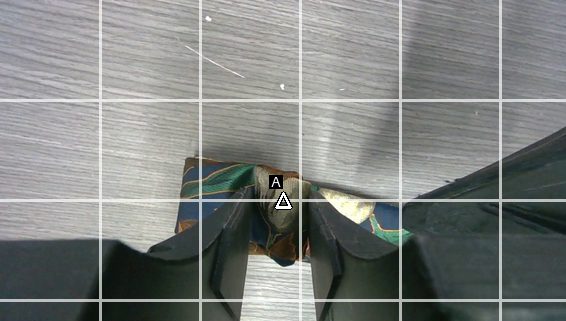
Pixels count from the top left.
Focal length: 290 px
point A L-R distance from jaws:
right by 0.1 inches
